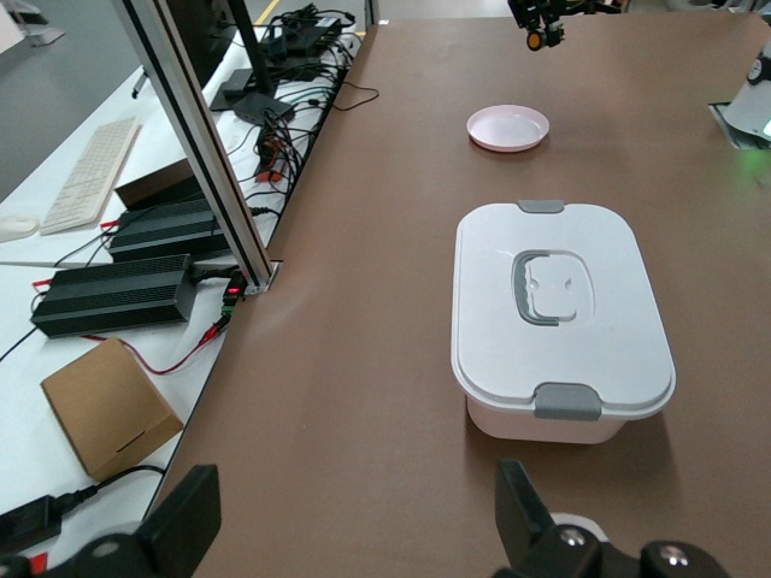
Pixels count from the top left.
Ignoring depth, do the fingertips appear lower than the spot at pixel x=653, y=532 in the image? no
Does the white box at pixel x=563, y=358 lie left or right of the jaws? right
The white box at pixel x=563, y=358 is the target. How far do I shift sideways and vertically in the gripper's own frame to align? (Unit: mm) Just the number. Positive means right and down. 201, 39
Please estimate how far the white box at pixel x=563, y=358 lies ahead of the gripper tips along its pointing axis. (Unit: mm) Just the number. 346
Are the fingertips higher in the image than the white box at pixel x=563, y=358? no
